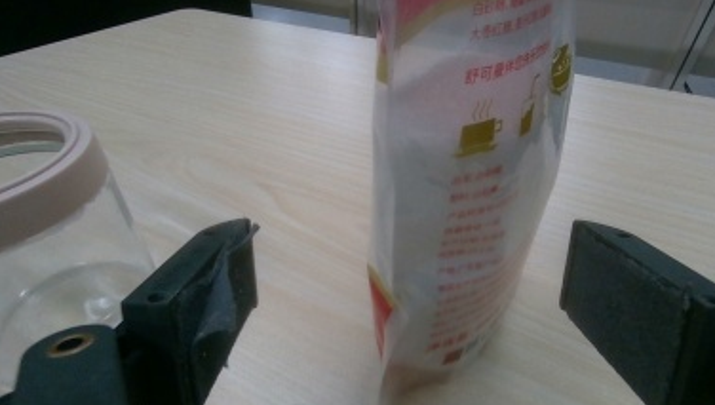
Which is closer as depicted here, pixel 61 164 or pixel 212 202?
pixel 61 164

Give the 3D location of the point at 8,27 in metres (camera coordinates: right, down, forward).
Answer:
(-0.663, -0.332, 0.811)

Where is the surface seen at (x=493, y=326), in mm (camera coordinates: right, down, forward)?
(60, 54, 178)

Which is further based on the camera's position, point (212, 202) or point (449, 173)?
point (212, 202)

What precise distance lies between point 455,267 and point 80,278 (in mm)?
140

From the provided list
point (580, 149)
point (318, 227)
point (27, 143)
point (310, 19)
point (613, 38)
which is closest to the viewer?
point (27, 143)

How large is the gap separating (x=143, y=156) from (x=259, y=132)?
92mm

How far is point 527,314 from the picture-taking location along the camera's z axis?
0.658ft

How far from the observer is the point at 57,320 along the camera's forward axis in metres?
0.160

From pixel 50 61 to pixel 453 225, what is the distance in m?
0.573

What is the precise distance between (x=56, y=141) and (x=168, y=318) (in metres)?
0.148

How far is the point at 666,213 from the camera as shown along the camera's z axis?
0.260m

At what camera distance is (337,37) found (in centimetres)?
55.8

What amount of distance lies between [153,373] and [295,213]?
7.93 inches

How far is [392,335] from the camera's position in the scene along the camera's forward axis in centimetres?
14.5

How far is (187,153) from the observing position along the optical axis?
33.2 cm

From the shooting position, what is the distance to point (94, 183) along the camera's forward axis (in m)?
0.156

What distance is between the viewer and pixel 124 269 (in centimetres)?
17.8

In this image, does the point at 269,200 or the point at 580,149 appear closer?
the point at 269,200

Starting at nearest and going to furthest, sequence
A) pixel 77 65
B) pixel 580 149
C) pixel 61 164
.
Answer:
pixel 61 164
pixel 580 149
pixel 77 65

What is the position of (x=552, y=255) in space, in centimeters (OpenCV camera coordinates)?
(11.2, 3.1, 23.3)

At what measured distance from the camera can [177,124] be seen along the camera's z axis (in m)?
0.371

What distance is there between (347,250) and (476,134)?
0.150 metres
